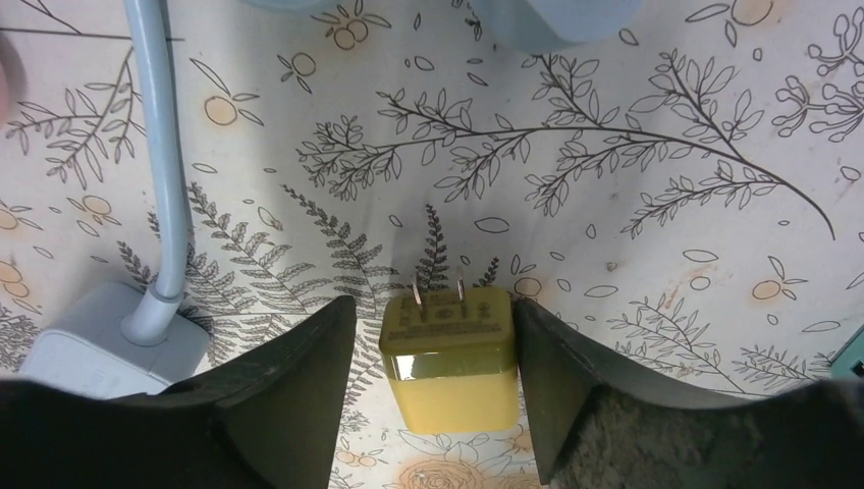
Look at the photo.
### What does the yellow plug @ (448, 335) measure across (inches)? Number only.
1.5

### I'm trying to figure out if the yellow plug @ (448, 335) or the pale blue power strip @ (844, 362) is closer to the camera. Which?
yellow plug

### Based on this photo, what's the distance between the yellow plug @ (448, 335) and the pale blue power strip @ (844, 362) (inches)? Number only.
5.7

